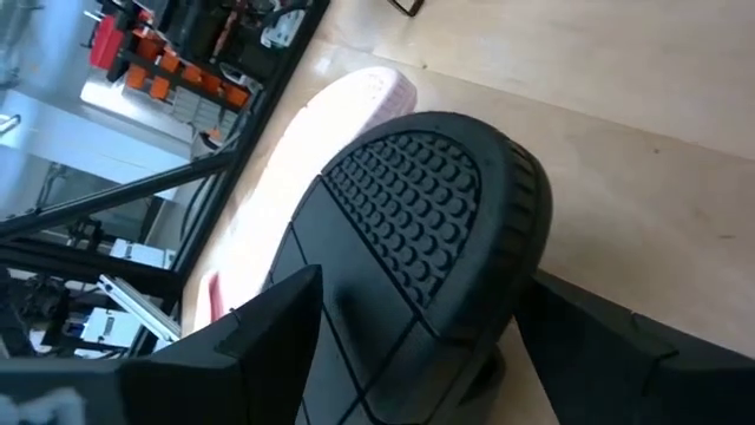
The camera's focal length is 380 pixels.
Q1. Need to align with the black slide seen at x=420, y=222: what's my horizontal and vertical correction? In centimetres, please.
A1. Right: 0.0 cm / up: 2.0 cm.

